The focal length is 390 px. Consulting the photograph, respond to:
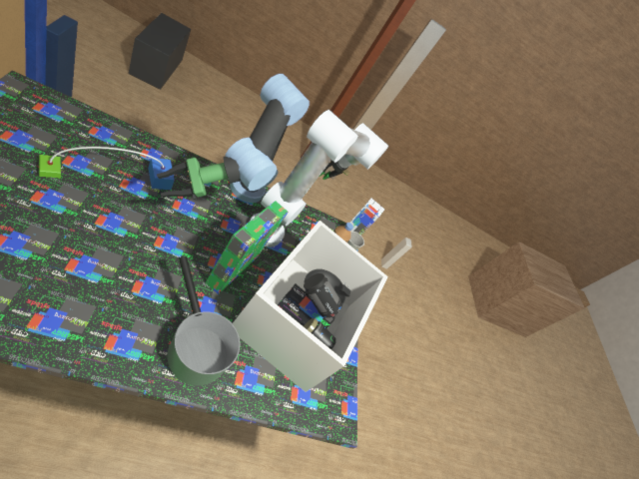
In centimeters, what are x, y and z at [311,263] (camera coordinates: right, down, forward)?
(-3.1, 8.9, 142.6)

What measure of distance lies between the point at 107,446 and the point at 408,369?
5.490ft

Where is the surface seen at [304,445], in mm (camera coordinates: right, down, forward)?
(-73, 976, 1847)

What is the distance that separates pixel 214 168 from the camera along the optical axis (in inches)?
43.65

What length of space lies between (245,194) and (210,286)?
1.390 feet

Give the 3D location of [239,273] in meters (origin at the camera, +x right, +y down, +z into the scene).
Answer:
(-0.265, 0.114, 1.285)

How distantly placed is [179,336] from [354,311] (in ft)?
1.83

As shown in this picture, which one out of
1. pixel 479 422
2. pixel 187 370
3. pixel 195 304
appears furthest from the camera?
pixel 479 422

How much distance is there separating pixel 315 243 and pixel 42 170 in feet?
2.81

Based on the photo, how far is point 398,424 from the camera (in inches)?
85.61

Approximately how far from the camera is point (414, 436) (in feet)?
7.15

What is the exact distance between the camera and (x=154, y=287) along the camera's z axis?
1.13m

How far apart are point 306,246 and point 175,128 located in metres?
1.78

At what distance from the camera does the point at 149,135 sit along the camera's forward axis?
146.7cm

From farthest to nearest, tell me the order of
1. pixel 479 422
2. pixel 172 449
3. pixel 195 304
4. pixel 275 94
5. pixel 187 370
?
pixel 479 422
pixel 172 449
pixel 275 94
pixel 195 304
pixel 187 370

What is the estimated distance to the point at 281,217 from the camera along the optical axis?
117.3 centimetres

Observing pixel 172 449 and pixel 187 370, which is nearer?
pixel 187 370

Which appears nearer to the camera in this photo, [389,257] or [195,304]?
[195,304]

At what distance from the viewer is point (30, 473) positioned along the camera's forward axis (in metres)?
1.33

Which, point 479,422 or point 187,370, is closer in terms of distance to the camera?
point 187,370

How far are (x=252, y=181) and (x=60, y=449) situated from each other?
1.23 meters

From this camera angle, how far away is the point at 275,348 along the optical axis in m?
1.12

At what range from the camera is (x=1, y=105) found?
1230mm
